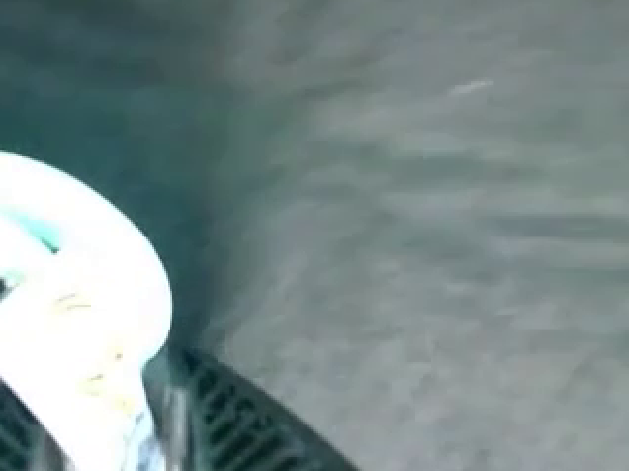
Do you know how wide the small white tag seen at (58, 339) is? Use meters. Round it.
~0.02 m
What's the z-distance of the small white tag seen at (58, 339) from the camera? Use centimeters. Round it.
~11 cm
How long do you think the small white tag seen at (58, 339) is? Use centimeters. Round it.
~3 cm
